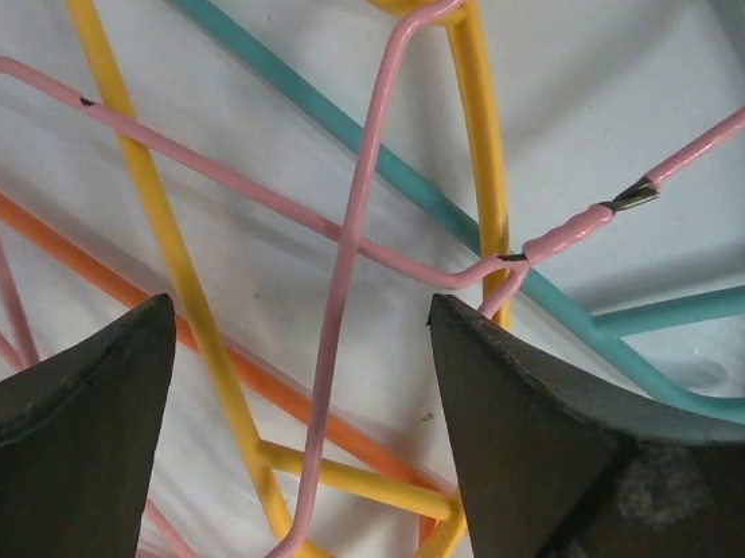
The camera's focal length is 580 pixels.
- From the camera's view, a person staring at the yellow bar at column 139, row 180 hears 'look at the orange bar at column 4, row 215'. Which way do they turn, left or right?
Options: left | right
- left
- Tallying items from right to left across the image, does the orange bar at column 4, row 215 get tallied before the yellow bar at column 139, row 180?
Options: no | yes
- no
